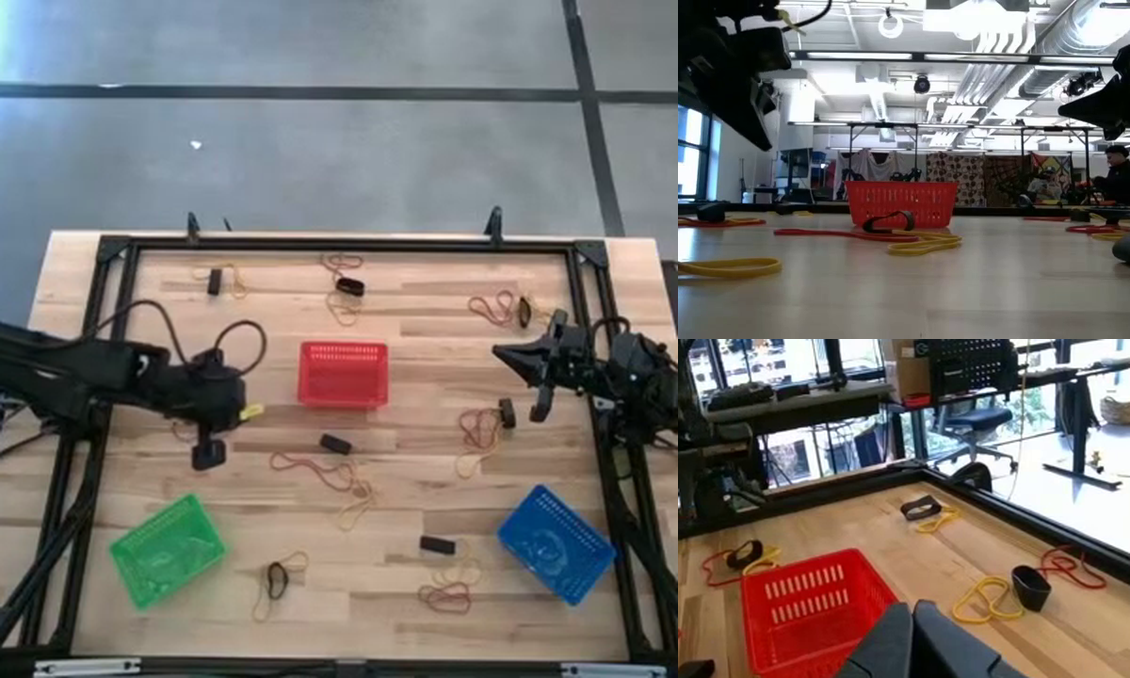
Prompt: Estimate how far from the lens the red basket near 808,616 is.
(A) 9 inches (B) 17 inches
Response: (B)

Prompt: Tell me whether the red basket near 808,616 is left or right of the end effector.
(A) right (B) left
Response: (B)

